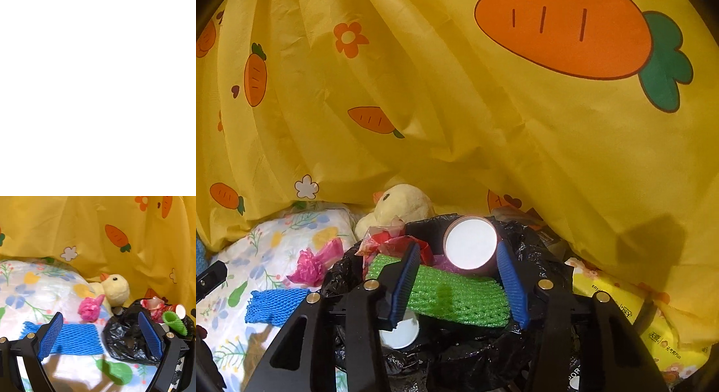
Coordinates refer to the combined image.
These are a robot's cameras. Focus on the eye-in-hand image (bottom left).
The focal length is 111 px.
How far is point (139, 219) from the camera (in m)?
0.354
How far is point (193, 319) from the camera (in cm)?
33.0
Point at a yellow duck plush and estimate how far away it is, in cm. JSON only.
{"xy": [115, 288], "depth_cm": 44.1}
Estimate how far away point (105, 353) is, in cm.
20.8
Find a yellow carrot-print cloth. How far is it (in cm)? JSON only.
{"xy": [102, 213], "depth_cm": 40.8}
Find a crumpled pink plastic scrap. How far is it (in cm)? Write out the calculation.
Position in the image: (90, 309)
Opposite edges: (80, 304), (100, 310)
Apparent size = √((100 − 80)² + (310 − 304)²) = 21 px
Actual size ≈ 5.4 cm
Distance from the camera = focal length × actual size / apparent size = 111 × 5.4 / 21 = 28.5 cm
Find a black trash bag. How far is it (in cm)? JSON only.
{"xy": [125, 337], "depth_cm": 23.6}
